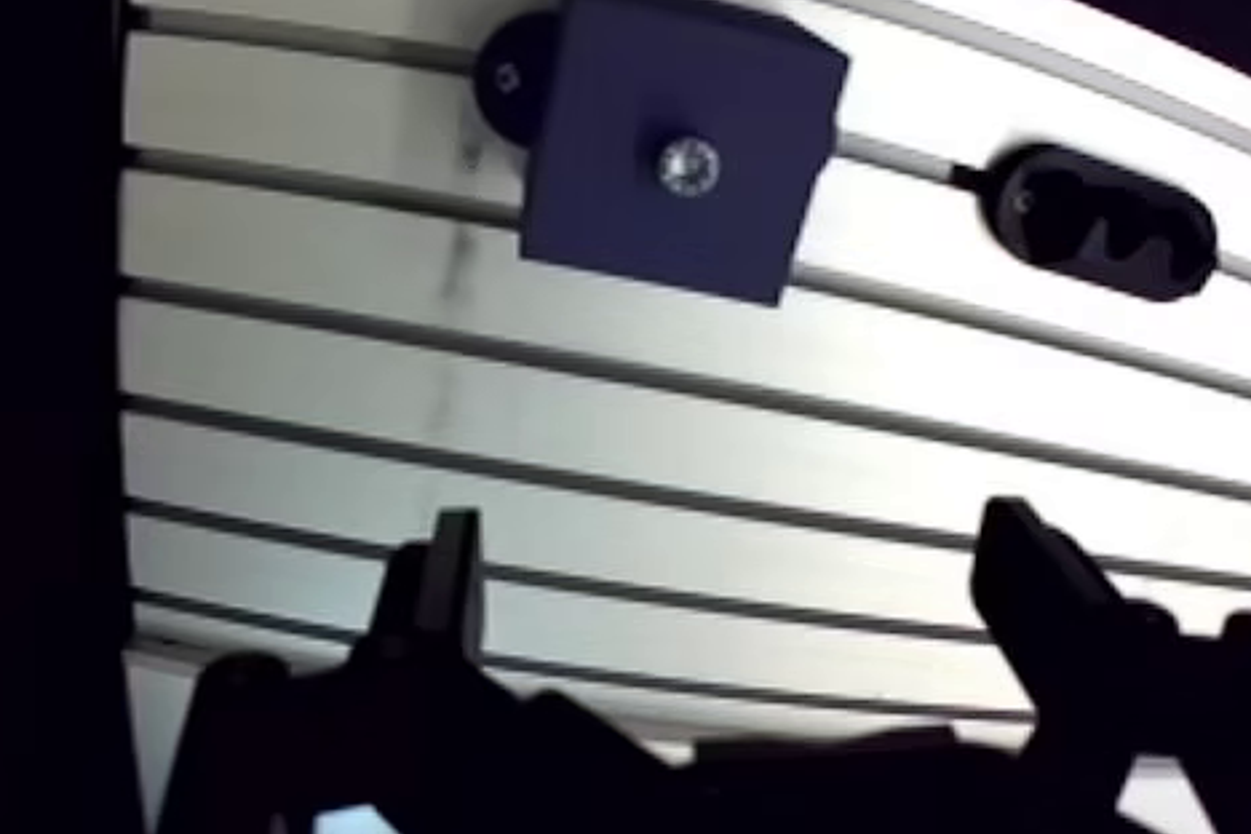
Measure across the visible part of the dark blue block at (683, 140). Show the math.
Real span ≈ 7.6 cm
Opposite edges: (544, 113), (825, 168)
Span in pixels = √((825 − 544)² + (168 − 113)²) = 286 px
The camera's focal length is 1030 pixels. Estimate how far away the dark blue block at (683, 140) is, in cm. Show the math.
Distance = focal length × real span ÷ span in pixels = 1030 × 7.6 ÷ 286 = 27.4 cm
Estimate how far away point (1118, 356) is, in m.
0.37
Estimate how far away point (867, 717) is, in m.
0.47
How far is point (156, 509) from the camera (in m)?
0.41
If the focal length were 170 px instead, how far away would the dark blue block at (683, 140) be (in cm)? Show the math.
Distance = focal length × real span ÷ span in pixels = 170 × 7.6 ÷ 286 = 4.5 cm
